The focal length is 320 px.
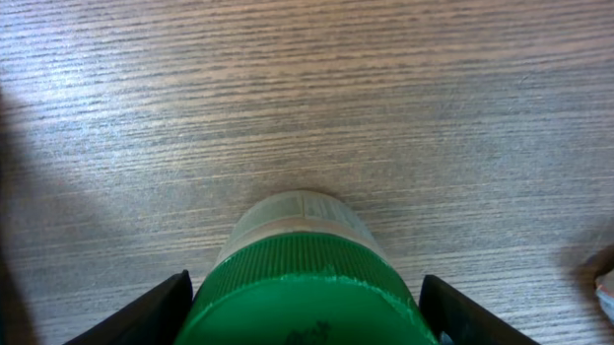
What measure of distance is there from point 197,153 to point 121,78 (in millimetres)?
45

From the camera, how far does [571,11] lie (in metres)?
0.14

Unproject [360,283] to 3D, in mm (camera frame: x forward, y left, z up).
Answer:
(66, -11, -23)

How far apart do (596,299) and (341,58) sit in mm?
177

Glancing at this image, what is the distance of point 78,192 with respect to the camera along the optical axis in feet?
0.47

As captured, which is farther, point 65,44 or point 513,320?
point 513,320

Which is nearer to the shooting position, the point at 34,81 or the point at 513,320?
the point at 34,81

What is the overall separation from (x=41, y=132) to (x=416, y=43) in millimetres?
170

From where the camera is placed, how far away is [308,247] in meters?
0.08

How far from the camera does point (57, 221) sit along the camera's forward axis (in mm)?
147

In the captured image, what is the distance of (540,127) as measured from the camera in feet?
0.48

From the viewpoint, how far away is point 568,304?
0.16 metres

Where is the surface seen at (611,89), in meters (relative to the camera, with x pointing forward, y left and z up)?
(0.146, -0.139, 0.038)

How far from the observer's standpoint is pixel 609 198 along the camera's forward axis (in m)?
0.15

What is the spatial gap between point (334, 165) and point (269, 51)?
0.06 meters

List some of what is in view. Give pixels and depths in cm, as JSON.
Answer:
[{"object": "green-capped jar", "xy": [304, 282], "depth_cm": 6.5}]

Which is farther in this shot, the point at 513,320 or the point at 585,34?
the point at 513,320

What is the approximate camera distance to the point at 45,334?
0.15m
